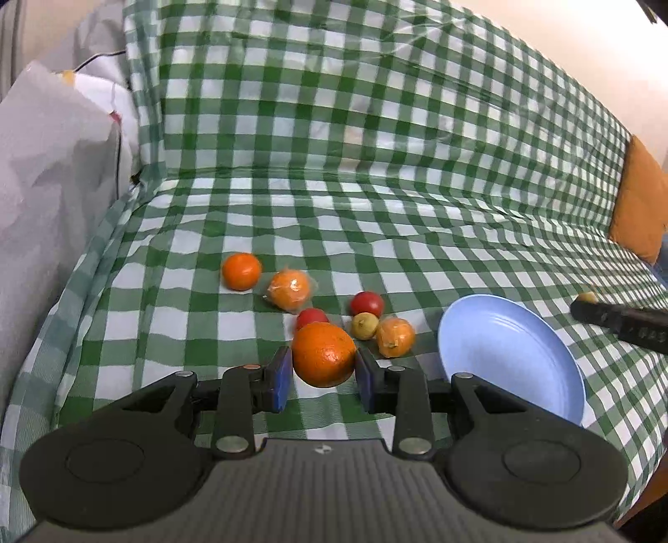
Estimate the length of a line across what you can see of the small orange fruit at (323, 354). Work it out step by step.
Actual span ≈ 3.4 cm
Edge pixels: (323, 322), (323, 387)
Span in pixels = 387 - 322 = 65 px
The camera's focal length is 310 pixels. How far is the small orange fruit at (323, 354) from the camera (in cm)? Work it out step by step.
Distance from the camera = focal length * actual span / span in pixels = 310 * 3.4 / 65 = 16.2 cm
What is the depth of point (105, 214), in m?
0.302
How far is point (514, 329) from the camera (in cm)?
33.1
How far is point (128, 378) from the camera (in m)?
0.198
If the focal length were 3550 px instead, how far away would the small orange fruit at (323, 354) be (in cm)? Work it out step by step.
Distance from the camera = focal length * actual span / span in pixels = 3550 * 3.4 / 65 = 185.7 cm
